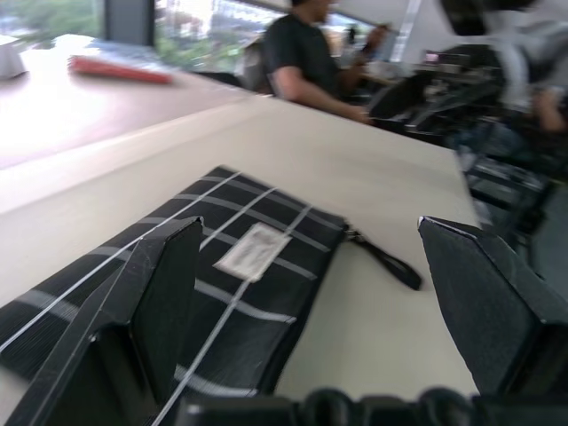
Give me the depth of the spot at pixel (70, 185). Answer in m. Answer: 0.270 m
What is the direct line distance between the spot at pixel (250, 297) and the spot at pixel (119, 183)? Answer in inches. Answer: 6.4 in
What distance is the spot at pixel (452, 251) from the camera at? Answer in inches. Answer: 3.4 in
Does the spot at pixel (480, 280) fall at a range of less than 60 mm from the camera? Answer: no
